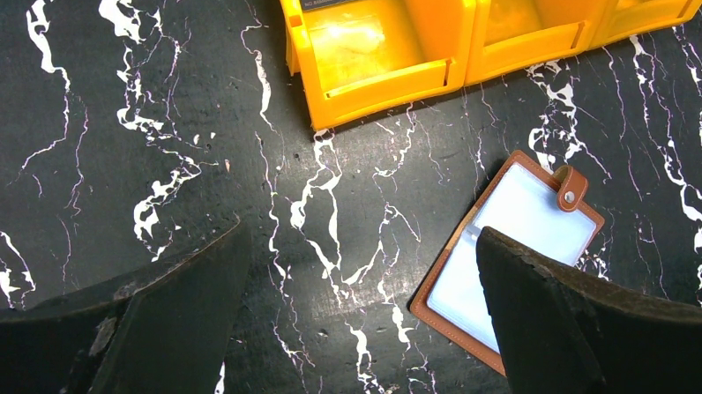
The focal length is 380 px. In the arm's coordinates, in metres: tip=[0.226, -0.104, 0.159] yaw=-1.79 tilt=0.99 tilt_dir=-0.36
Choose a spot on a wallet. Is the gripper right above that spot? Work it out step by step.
Wallet: at (531, 204)
Going straight down, the gripper lands at: (322, 227)
Gap right in the image: about 0.167 m
Gap up in the image: about 0.019 m
Image right, in the arm's axes = (cos(yaw), sin(yaw)) = (cos(-1.79), sin(-1.79)) = (-0.217, -0.976)
Image up, in the arm's axes = (-sin(yaw), cos(yaw)) = (0.976, -0.217)
Move = gap right * image right + gap up * image up = 0.167 * (-0.217, -0.976) + 0.019 * (0.976, -0.217) = (-0.018, -0.167) m
New position = tip + move = (0.226, -0.104) + (-0.018, -0.167) = (0.208, -0.271) m
Length of the move = sqrt((-0.018)^2 + (-0.167)^2) = 0.168 m
Lined up (within 0.02 m)? 0.168 >= 0.02, so no
